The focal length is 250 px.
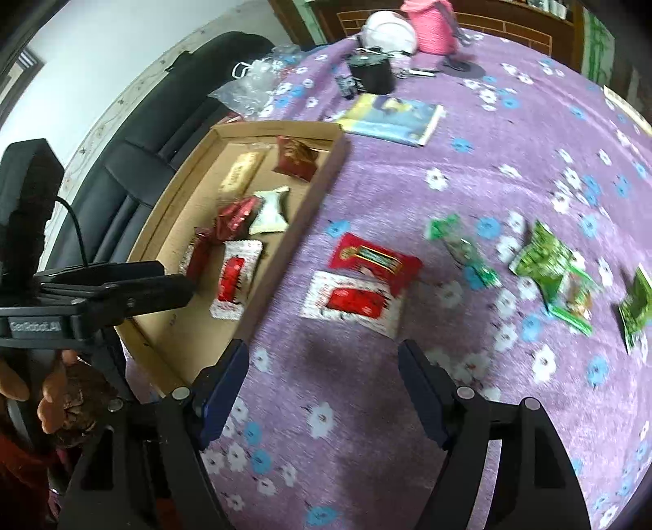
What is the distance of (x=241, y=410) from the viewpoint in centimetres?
18.5

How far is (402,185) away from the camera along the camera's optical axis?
0.682 ft

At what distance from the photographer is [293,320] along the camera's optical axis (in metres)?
0.199

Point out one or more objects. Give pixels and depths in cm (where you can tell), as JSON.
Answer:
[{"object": "red packet", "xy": [373, 256], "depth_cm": 18.0}, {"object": "booklet", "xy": [395, 116], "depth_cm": 23.8}, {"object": "white-and-red packet", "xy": [234, 281], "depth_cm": 20.6}, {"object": "pink cup", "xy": [431, 29]}, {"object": "shallow cardboard tray", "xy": [171, 191], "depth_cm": 27.9}]

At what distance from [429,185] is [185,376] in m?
0.298

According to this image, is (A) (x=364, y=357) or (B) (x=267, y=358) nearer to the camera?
(A) (x=364, y=357)

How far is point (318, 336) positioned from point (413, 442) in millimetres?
107

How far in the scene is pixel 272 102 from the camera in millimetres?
295

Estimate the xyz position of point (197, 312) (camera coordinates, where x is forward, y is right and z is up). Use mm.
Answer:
(231, -128, -38)

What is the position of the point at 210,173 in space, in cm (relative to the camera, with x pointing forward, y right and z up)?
(30.7, -15.9, 14.4)

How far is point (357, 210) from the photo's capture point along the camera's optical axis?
215 mm

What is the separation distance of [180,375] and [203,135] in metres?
1.043

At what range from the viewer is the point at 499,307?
14.5 cm

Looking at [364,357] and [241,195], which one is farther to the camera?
[241,195]

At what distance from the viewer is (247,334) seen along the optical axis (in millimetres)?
194

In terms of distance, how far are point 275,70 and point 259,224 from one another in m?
0.995

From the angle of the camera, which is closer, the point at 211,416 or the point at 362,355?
the point at 211,416

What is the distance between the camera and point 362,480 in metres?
0.133
